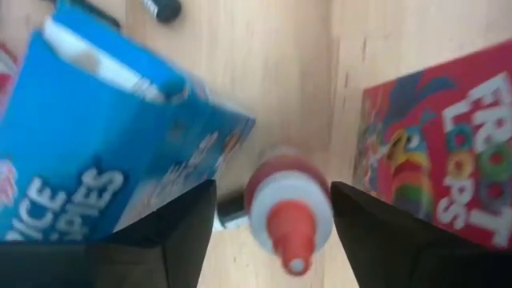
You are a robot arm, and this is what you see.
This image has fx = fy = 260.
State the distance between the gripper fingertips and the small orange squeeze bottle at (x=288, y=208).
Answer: 0.029 m
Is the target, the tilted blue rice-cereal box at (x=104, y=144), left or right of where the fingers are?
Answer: Left
